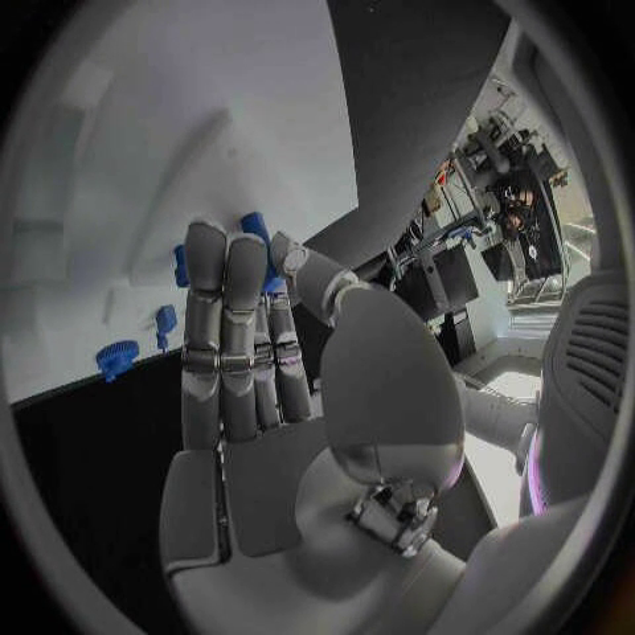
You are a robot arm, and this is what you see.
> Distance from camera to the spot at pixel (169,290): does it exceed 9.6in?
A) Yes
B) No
B
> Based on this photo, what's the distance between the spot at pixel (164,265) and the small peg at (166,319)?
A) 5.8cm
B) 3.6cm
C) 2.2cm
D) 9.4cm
A
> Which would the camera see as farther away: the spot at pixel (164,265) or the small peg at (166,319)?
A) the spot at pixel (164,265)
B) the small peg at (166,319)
B
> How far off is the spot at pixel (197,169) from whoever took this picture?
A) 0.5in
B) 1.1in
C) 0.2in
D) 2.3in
D
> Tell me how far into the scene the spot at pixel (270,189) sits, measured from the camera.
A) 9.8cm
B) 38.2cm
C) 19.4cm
A
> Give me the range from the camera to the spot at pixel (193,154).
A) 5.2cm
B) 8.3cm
A
